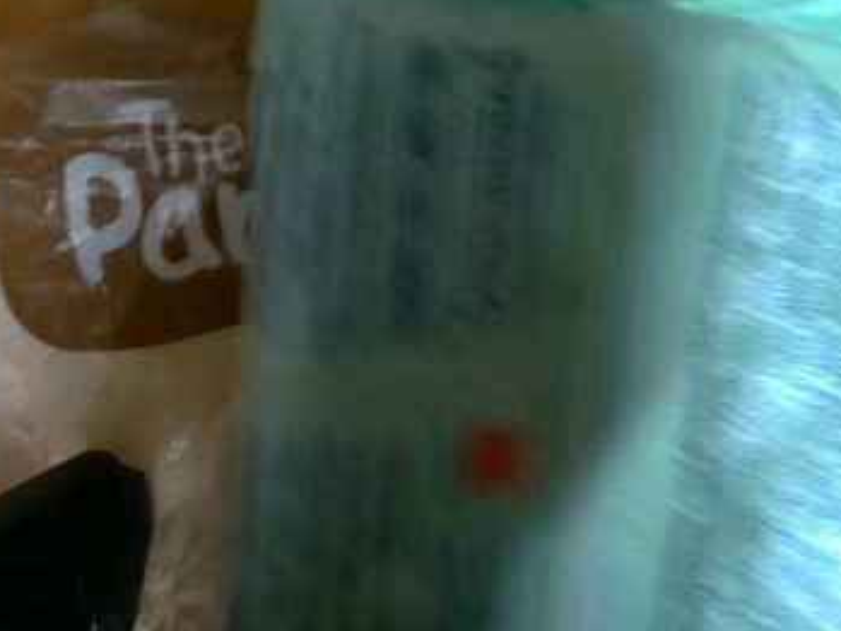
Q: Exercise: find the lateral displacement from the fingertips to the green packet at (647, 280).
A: 1.3 cm right
